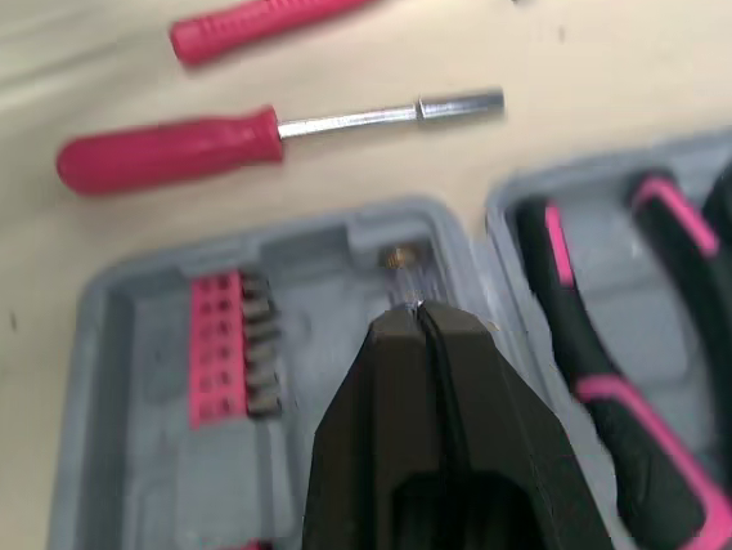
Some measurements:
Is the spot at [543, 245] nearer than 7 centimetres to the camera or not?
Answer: no
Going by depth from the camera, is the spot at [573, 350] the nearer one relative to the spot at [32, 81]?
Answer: yes
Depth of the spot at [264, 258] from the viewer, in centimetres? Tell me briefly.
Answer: About 16 centimetres from the camera.
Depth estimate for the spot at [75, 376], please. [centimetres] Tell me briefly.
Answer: 14 centimetres or so.
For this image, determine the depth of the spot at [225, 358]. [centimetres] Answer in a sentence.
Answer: I'd say 14 centimetres.
